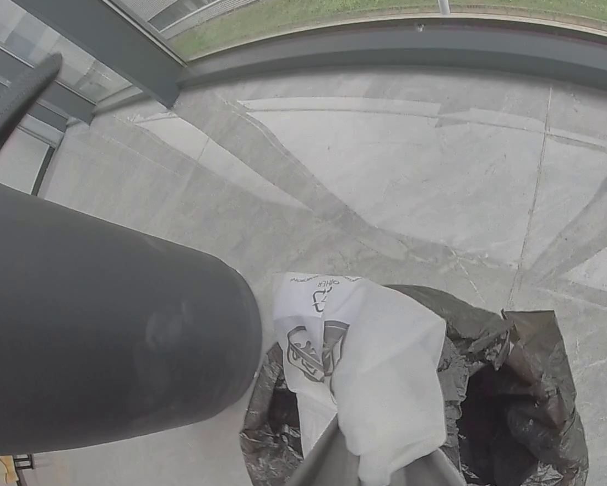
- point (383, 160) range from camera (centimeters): 44
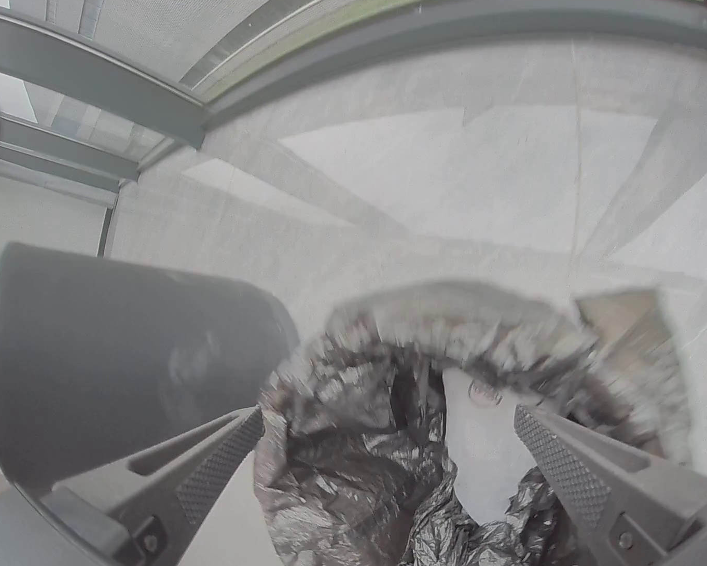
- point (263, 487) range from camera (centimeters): 16
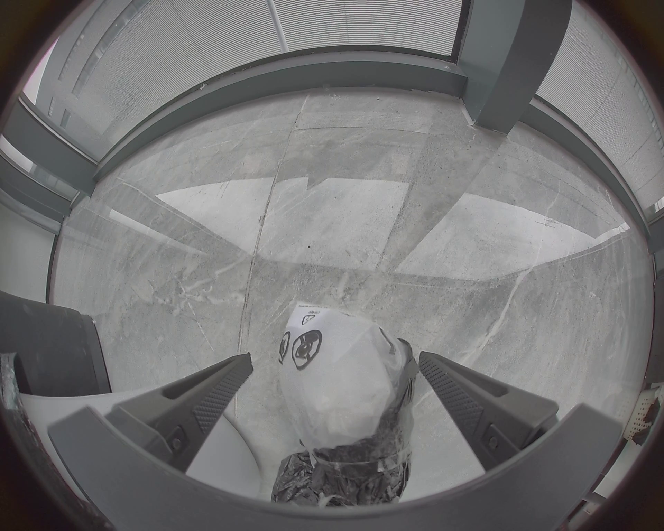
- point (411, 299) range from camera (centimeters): 23
